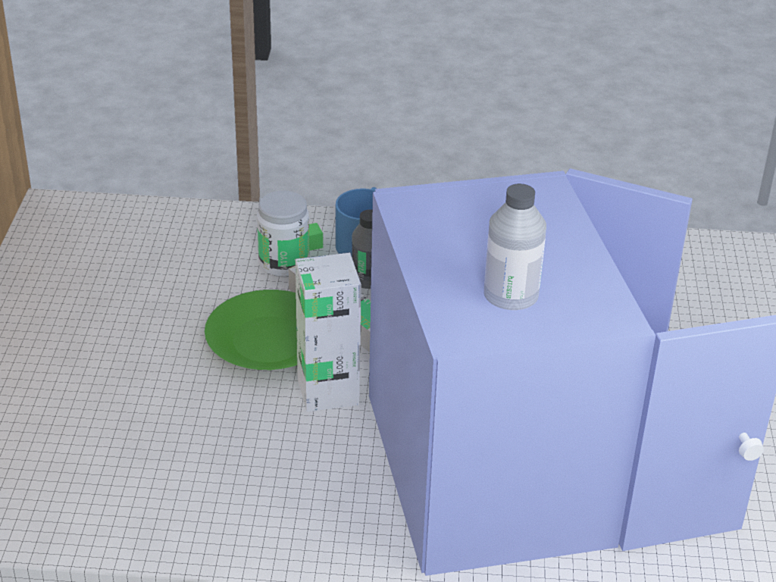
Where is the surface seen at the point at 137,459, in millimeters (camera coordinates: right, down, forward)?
(-316, 213, 1818)

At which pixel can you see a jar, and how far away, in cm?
(282, 231), 207.0 cm

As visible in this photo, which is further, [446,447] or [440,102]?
[440,102]

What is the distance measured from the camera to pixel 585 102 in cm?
421.5

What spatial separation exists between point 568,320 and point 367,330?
1.613 feet

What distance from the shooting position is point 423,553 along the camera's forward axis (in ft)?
5.448

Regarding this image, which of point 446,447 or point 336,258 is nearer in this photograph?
point 446,447

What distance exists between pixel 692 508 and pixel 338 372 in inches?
18.88

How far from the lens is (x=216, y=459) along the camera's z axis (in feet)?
5.976

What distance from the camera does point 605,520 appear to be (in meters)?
1.684

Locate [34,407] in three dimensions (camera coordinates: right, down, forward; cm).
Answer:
(-46.4, 15.3, 189.0)

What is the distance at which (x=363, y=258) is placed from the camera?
2077 mm

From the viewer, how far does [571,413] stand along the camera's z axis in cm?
156.4

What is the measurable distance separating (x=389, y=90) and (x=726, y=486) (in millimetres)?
2714

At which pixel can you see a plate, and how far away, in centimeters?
(255, 330), 202.1 centimeters

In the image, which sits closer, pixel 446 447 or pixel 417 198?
pixel 446 447

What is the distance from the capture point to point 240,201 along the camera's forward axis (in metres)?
2.280

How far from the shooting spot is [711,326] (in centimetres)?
153.4

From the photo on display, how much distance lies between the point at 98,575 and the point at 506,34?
3169 millimetres
